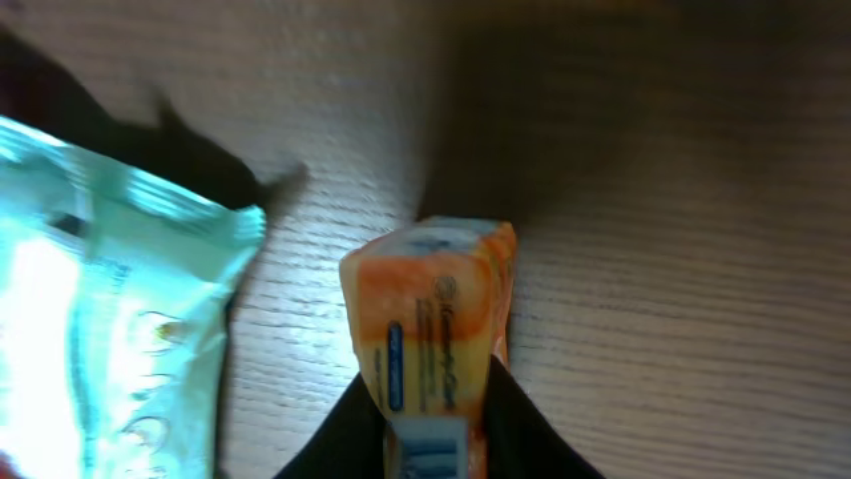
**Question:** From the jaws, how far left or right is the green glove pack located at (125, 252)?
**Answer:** Left 6.7 centimeters

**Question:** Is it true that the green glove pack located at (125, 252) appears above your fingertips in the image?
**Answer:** Yes

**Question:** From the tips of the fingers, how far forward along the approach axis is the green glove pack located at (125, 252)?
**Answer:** 1.4 centimeters

